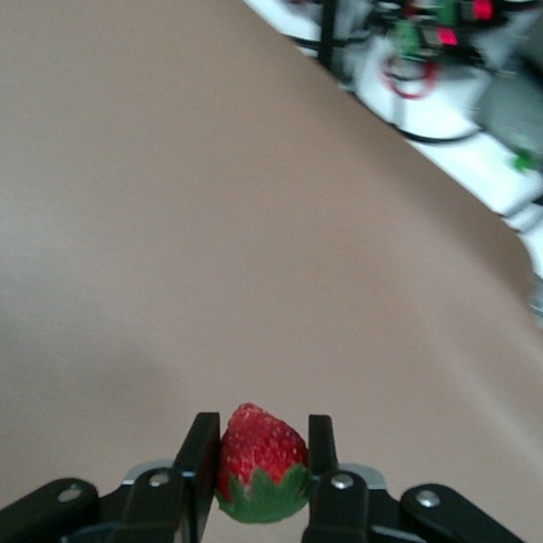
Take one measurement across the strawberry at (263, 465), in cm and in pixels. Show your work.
Actual span ~ 3.3 cm
Edge pixels: (263, 409), (263, 523)
Span in the image = 523 - 409 = 114 px
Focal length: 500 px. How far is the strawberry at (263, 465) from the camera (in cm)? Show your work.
Distance from the camera = focal length * actual span / span in the image = 500 * 3.3 / 114 = 14.5 cm
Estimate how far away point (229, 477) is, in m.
0.139
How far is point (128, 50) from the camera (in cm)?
35.6
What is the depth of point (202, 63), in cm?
36.7
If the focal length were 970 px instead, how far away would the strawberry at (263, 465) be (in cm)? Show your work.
Distance from the camera = focal length * actual span / span in the image = 970 * 3.3 / 114 = 28.1 cm
